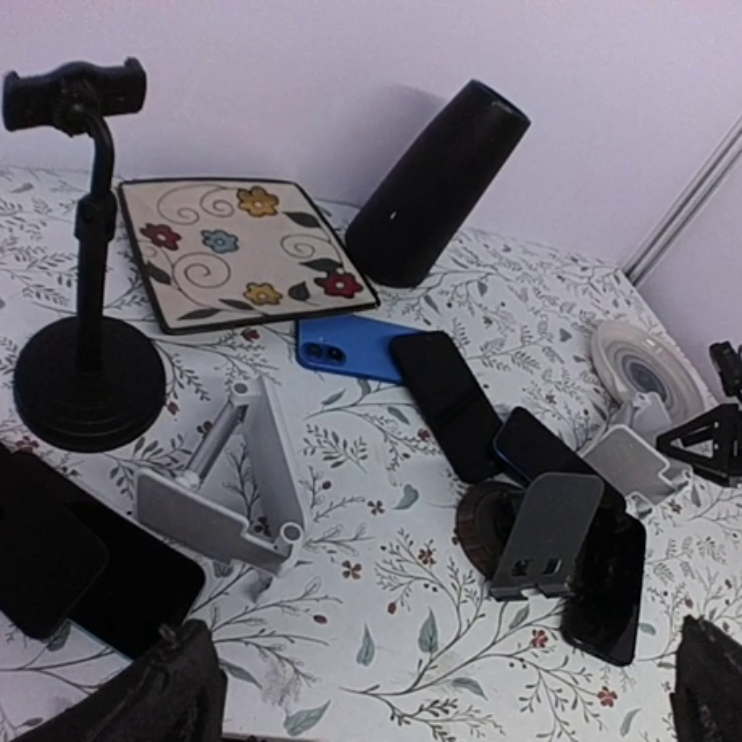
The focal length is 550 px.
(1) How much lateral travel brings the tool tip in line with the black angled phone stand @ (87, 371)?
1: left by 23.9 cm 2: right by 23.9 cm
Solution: 1
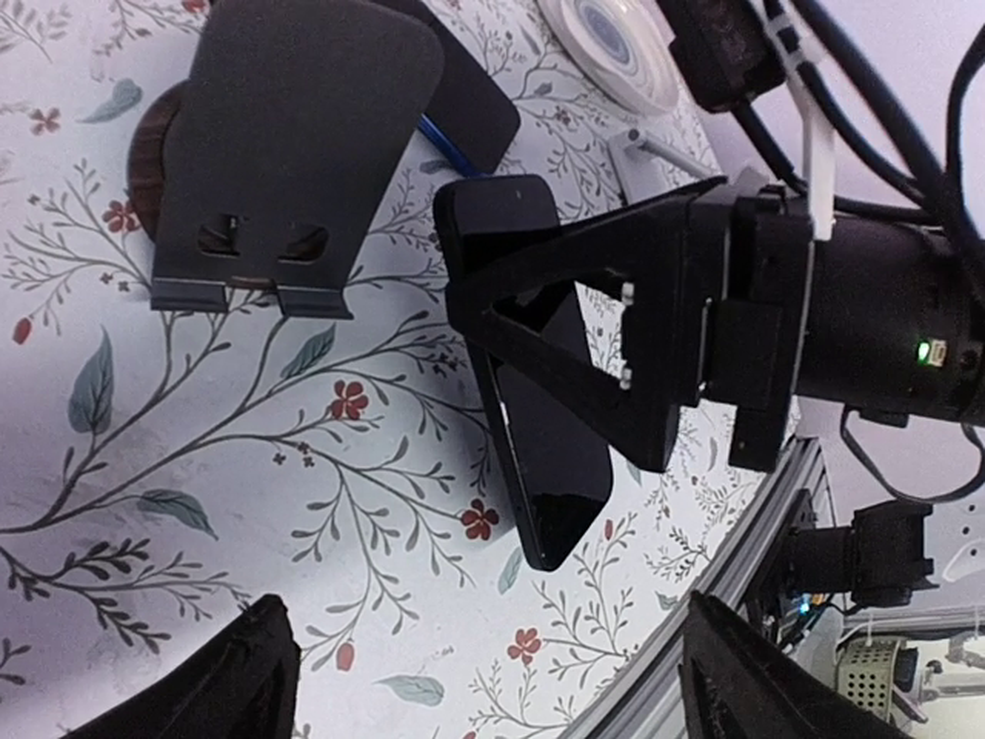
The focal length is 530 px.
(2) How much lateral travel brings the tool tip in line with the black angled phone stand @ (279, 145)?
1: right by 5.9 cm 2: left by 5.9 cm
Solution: 2
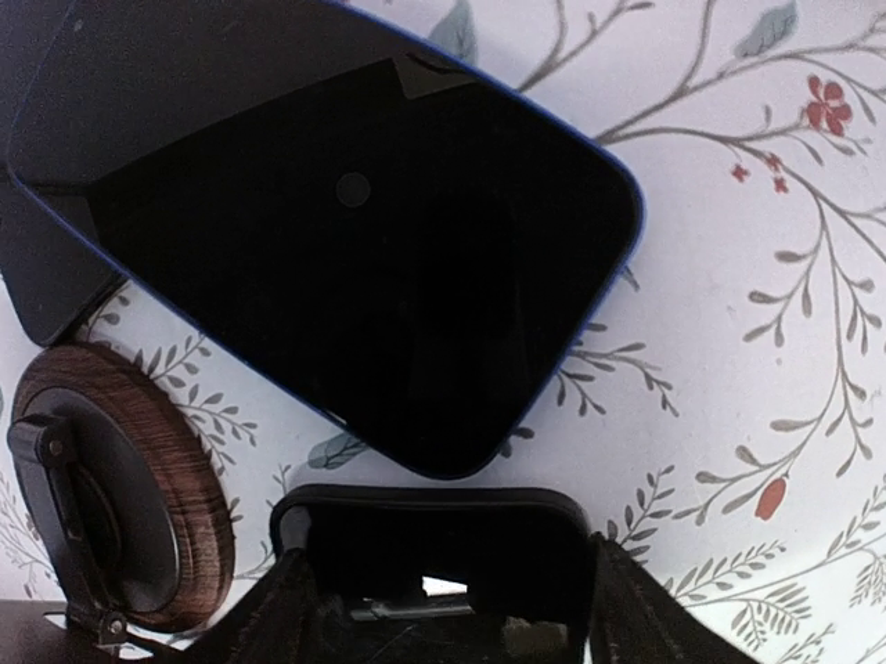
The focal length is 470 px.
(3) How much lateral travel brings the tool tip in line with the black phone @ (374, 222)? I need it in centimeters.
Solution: Left by 1.4 cm
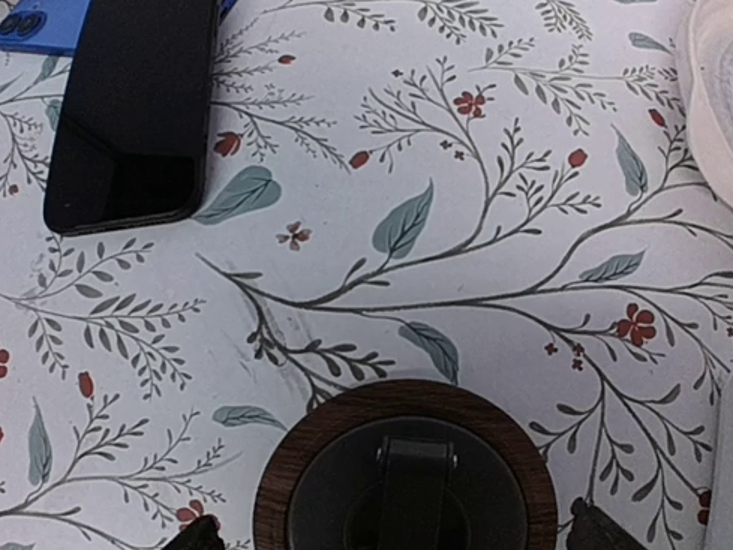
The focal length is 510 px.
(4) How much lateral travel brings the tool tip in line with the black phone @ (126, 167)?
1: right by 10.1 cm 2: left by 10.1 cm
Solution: 2
